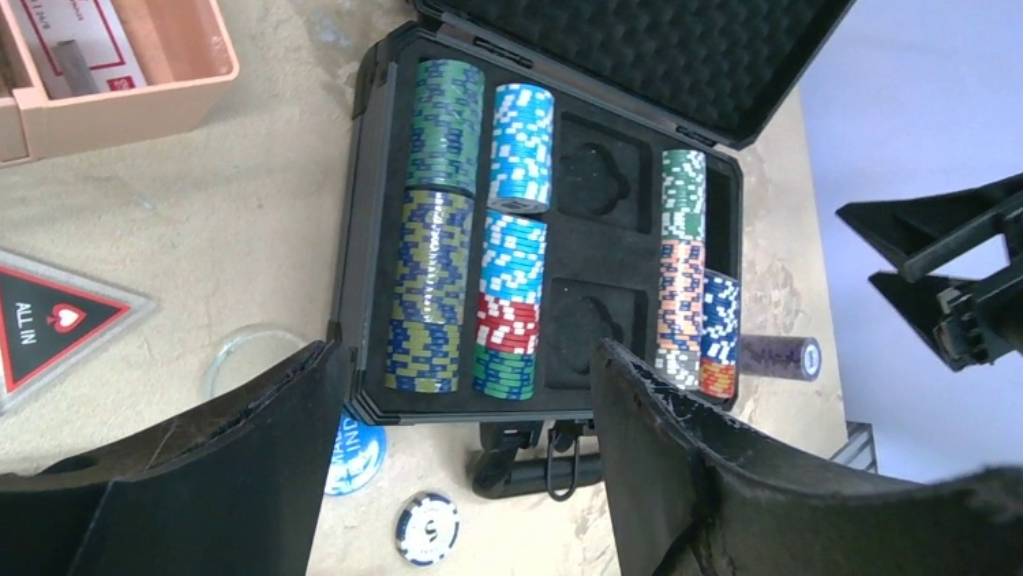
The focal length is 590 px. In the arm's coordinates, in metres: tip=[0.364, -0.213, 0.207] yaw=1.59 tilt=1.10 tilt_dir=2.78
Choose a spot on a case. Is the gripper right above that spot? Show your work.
Case: at (663, 19)
Where the gripper would land: (256, 342)
Gap right in the picture ≈ 0.232 m
Gap up in the picture ≈ 0.221 m
Picture right, in the arm's axes = (cos(yaw), sin(yaw)) = (cos(1.59), sin(1.59)) = (-0.019, 1.000)
Picture up, in the arm's axes = (-sin(yaw), cos(yaw)) = (-1.000, -0.019)
Move = gap right × picture right + gap up × picture up = 0.232 × (-0.019, 1.000) + 0.221 × (-1.000, -0.019) = (-0.225, 0.228) m
Goal = tip + move = (0.364, -0.213) + (-0.225, 0.228) = (0.139, 0.015) m
Length of the move = √((-0.225)² + 0.228²) = 0.320 m
Lined up (within 0.02 m)? 0.320 ≥ 0.02, so no
